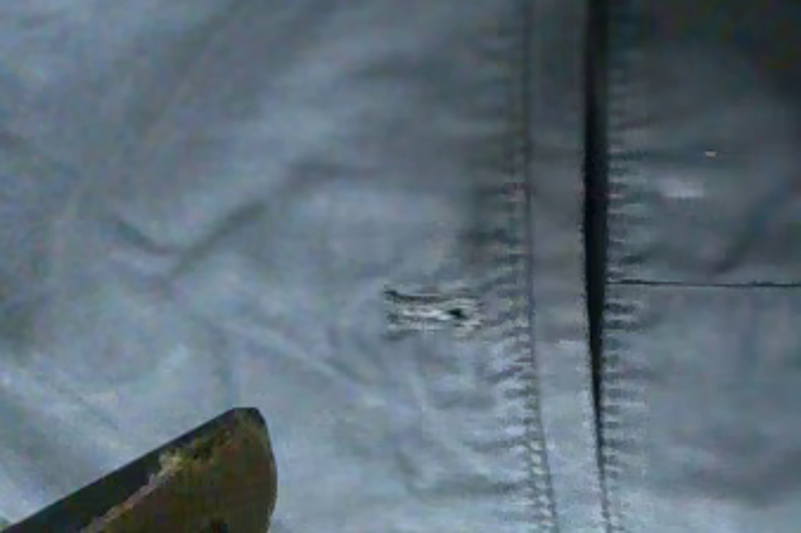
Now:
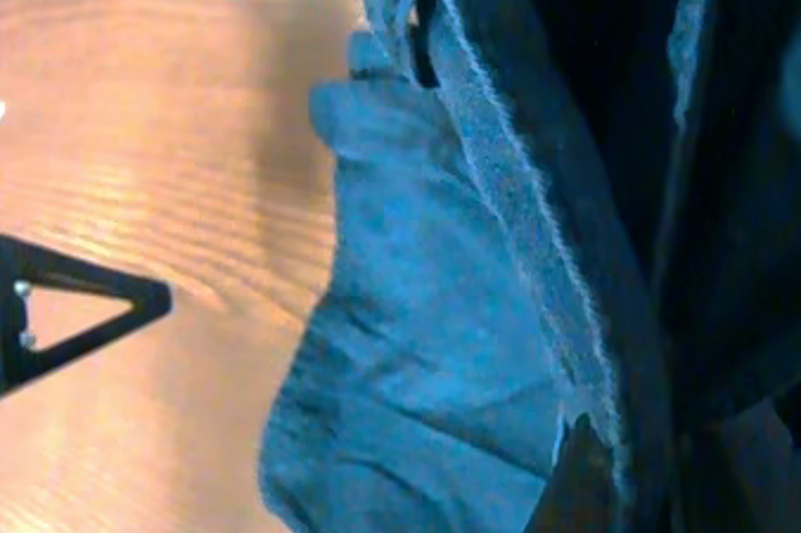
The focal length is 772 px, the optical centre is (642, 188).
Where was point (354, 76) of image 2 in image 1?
out of view
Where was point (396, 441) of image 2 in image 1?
out of view
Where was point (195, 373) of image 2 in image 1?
out of view
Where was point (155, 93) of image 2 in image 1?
out of view
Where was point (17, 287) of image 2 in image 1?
out of view
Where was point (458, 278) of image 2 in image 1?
out of view
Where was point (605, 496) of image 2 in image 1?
on the gripper
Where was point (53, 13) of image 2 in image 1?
out of view
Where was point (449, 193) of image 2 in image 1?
out of view
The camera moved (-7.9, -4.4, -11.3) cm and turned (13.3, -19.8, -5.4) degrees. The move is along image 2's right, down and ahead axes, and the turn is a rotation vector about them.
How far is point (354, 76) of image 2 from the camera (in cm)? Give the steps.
Match in image 1: out of view, so can't triangulate
Depth ≈ 45.6 cm
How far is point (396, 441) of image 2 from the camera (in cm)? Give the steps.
Match in image 1: out of view, so can't triangulate
Depth ≈ 39.8 cm
